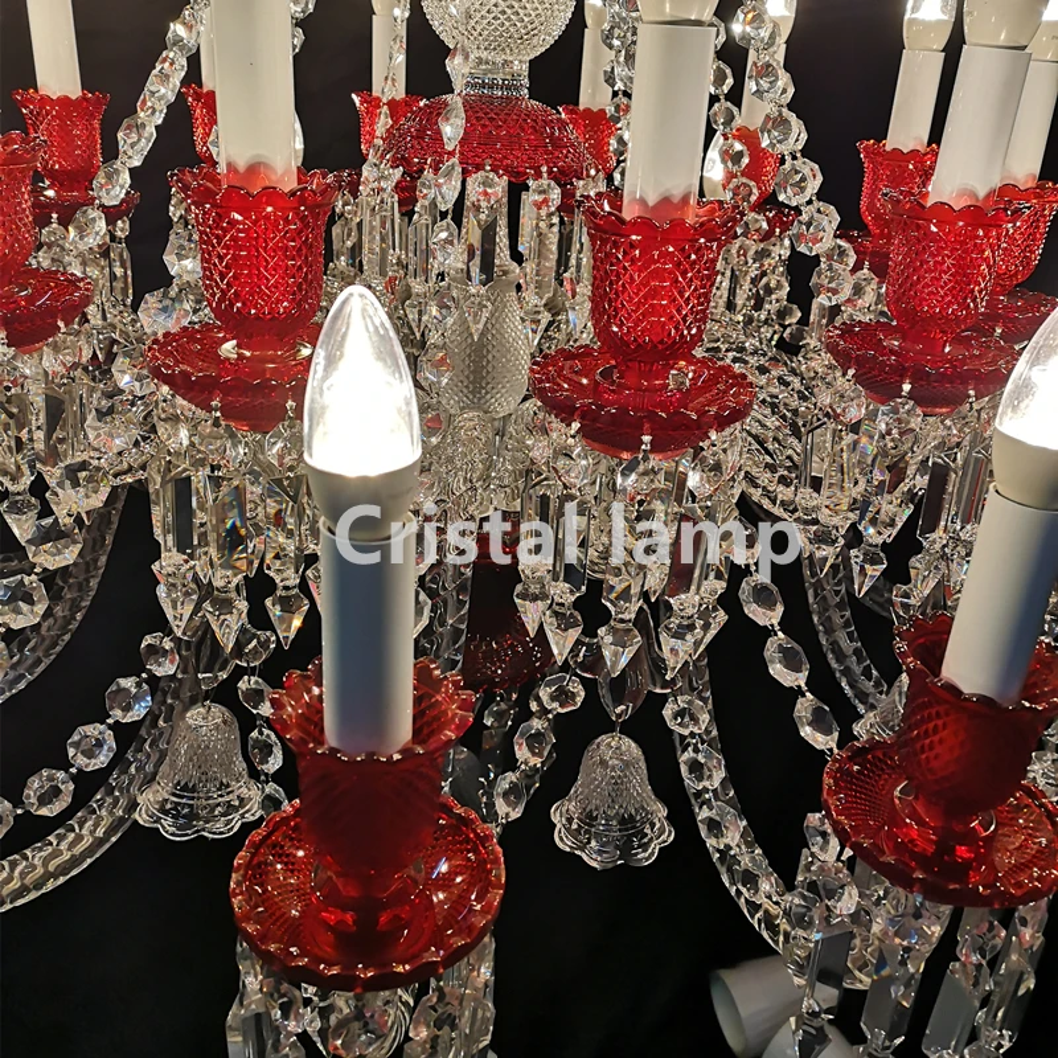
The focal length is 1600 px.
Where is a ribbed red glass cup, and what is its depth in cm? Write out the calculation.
Position in the image: (372, 810)
Edge pixels: (372, 955), (417, 664)
Apparent size = sqrt((417 - 372)^2 + (955 - 664)^2) = 294 px
True size: about 9.9 cm
Distance = focal length * true size / apparent size = 1600 * 9.9 / 294 = 53.9 cm
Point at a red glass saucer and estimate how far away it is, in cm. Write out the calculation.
Position in the image: (333, 951)
Edge pixels: (236, 914), (503, 890)
Apparent size = sqrt((503 - 236)^2 + (914 - 890)^2) = 268 px
True size: about 9.2 cm
Distance = focal length * true size / apparent size = 1600 * 9.2 / 268 = 54.9 cm
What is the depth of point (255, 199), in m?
0.638
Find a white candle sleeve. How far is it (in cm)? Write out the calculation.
Position in the image: (368, 644)
Edge pixels: (368, 544), (368, 750)
Apparent size = 750 - 544 = 206 px
True size: about 6.6 cm
Distance = focal length * true size / apparent size = 1600 * 6.6 / 206 = 51.3 cm
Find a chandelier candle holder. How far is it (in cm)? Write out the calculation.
Position in the image: (369, 852)
Edge pixels: (345, 989), (419, 661)
Apparent size = sqrt((419 - 345)^2 + (989 - 661)^2) = 336 px
True size: about 11.4 cm
Distance = focal length * true size / apparent size = 1600 * 11.4 / 336 = 54.3 cm
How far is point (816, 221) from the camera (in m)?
0.708
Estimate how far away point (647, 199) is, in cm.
62.6
